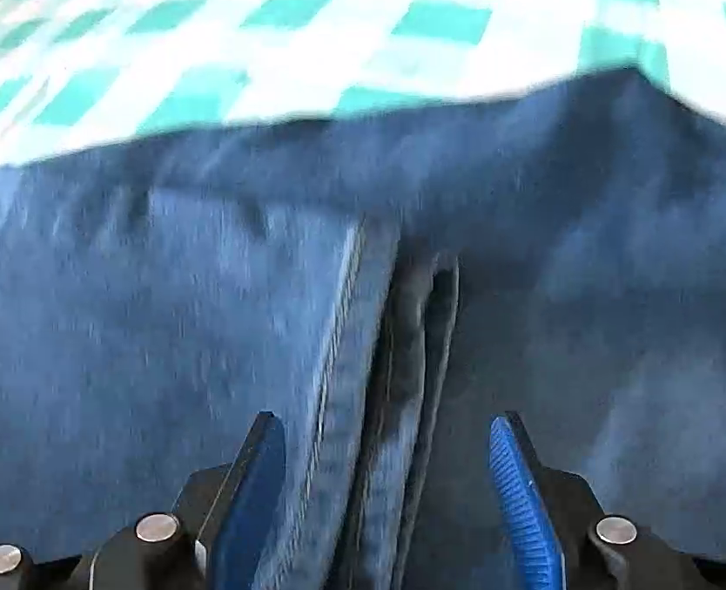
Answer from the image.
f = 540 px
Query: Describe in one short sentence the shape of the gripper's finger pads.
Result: The finger pads are long, narrow strips that taper toward their tips.
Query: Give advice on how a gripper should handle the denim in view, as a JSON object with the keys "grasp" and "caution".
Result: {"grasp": "Close the fingers on the raised, stitched edges between them.", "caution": "Lift slowly so the layers don't slip apart, and avoid catching the cloth underneath."}
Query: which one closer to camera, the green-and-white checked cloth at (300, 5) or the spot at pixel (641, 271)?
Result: the spot at pixel (641, 271)
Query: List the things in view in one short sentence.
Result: Blue denim fabric with stitched edges, a green-and-white checked cloth and two black gripper fingers with blue pads are in view.
